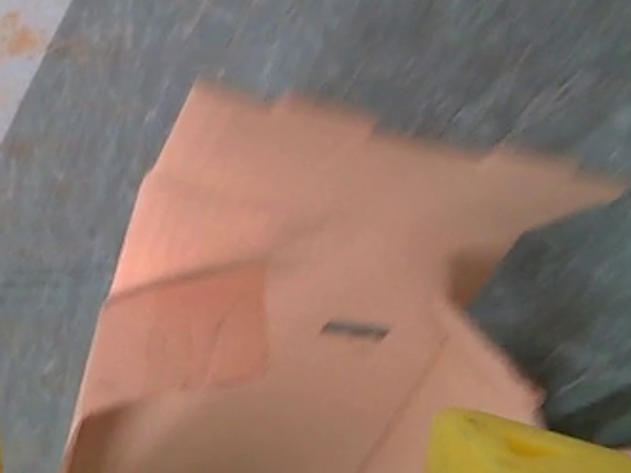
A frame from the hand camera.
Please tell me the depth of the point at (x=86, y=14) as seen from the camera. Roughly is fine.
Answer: 0.48m
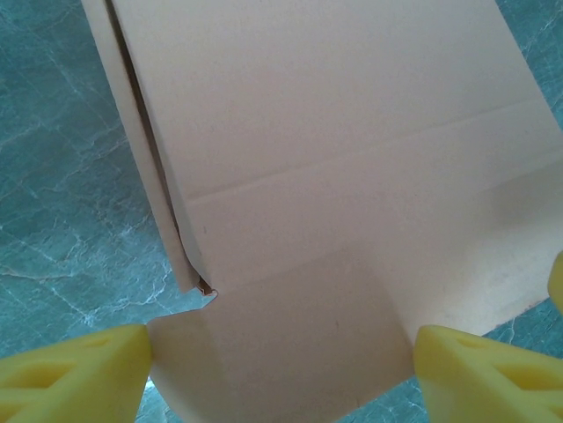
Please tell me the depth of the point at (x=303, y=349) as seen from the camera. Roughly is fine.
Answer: 0.09m
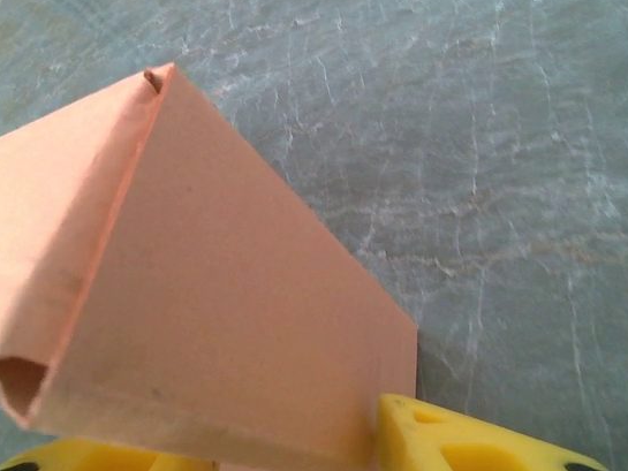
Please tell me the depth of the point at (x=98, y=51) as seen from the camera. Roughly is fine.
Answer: 0.34m
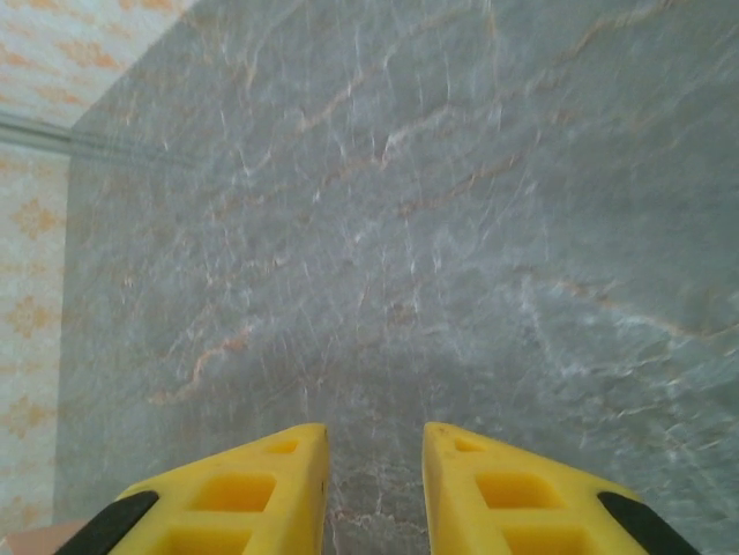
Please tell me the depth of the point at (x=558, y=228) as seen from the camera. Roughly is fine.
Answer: 0.14m
